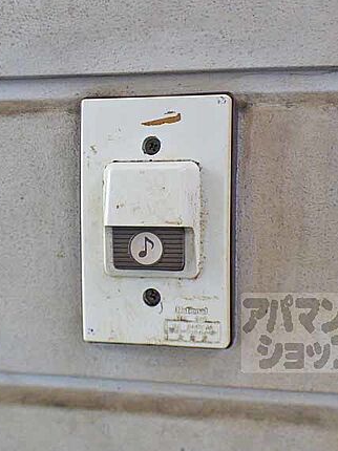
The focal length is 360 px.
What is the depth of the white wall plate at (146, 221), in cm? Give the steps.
Edges: (156, 97), (156, 345)
Actual span ≈ 11.7 cm
Apparent span = 345 − 97 = 248 px
Distance from the camera = focal length × actual span / apparent span = 360 × 11.7 / 248 = 17.0 cm
